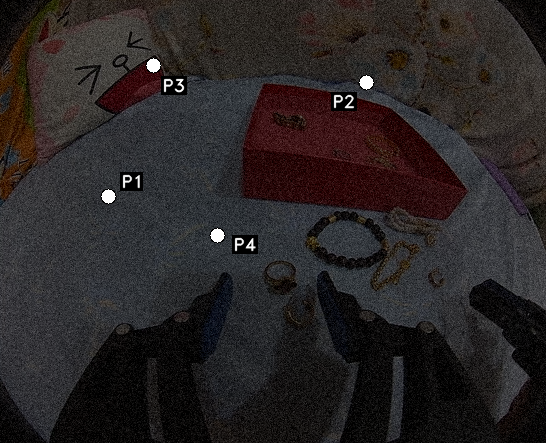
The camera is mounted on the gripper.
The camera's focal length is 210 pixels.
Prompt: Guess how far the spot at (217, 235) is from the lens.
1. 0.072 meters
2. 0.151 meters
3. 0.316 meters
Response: 2

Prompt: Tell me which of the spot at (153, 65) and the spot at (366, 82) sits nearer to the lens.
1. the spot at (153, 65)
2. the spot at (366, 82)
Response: 1

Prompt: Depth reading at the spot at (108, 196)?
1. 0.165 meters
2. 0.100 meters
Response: 1

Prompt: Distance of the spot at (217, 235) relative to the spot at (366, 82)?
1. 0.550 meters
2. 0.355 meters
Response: 1

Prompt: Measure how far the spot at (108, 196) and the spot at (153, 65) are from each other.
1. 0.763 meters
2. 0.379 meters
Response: 2

